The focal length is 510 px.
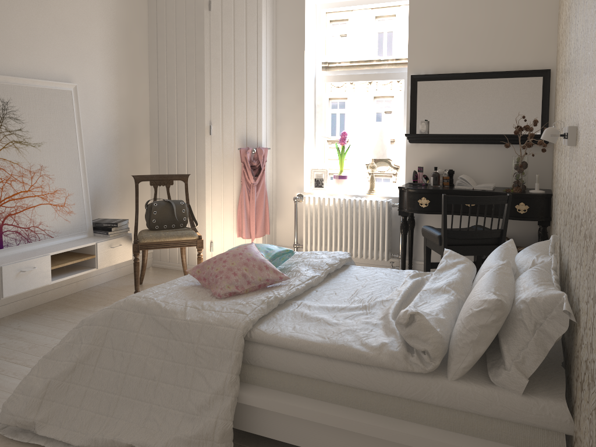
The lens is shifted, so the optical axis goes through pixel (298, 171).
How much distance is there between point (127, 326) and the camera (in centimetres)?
217

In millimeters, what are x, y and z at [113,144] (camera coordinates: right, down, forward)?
(-1548, -227, 4302)

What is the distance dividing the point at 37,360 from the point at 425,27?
143 inches

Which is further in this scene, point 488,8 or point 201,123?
point 201,123

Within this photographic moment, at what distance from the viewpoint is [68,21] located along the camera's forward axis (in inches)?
152

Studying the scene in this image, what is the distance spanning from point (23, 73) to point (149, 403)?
2.56 meters

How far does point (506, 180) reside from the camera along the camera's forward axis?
408 centimetres

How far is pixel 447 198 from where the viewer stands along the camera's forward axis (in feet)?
10.7

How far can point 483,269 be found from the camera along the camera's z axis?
7.67 ft

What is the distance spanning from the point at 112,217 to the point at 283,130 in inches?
67.5

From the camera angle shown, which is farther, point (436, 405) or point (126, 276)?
point (126, 276)

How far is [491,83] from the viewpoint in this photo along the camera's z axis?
160 inches

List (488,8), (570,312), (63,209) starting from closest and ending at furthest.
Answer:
(570,312)
(63,209)
(488,8)

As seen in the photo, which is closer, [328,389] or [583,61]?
[583,61]

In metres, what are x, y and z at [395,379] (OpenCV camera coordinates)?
(0.33, 0.71, 1.75)

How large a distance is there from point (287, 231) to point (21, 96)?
252 cm

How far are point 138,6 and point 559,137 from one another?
3.53 metres

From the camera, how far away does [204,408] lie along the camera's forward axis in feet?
6.13

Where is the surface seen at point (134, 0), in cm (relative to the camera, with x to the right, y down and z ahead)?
(-142, -149, 447)

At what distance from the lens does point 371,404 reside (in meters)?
1.77

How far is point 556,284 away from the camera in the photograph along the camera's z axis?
5.76 feet

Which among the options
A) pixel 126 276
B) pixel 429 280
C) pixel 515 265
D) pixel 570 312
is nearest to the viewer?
pixel 570 312

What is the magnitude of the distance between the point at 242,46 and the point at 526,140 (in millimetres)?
2469
